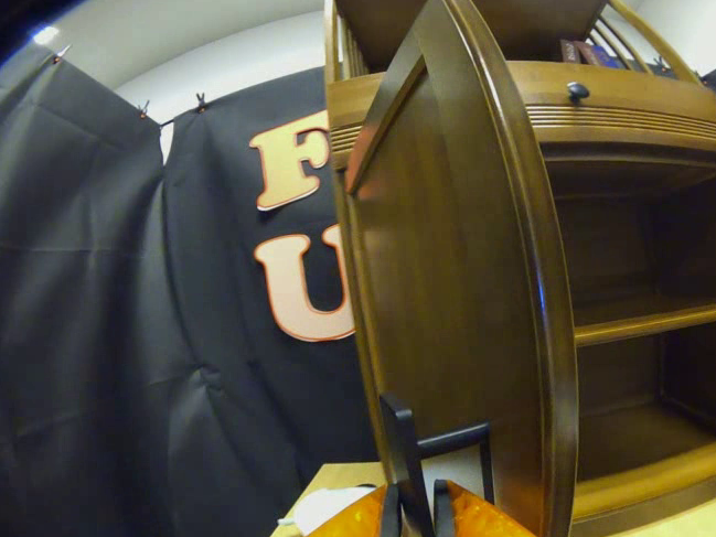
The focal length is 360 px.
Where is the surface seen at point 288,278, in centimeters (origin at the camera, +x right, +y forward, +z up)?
(-17.8, 89.3, -2.5)

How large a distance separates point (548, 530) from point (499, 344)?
0.09 meters

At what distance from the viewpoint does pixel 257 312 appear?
95.1cm

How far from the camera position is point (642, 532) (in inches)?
8.97

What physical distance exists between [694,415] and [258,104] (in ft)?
4.84

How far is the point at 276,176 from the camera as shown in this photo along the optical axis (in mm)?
929

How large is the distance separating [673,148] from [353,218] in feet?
1.32

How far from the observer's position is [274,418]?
3.074ft

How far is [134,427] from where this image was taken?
643mm

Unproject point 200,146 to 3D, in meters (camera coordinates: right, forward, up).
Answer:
(-0.540, 1.048, 0.485)

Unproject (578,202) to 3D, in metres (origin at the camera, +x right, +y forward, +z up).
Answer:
(0.431, 0.603, 0.172)

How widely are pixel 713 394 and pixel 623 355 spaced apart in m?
0.24

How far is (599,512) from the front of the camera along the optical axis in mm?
269

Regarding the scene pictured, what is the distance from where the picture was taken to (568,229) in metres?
0.61

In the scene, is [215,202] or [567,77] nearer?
[567,77]

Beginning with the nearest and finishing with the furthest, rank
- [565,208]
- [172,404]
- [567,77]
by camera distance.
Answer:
[567,77], [565,208], [172,404]

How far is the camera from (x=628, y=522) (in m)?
0.27

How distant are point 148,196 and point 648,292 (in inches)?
52.29

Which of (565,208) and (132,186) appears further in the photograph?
(132,186)

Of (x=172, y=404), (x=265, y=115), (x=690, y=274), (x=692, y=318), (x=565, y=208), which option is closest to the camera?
(x=692, y=318)

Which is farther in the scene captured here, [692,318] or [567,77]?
[567,77]

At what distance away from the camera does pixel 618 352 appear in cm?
57.1

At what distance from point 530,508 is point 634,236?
2.364 ft
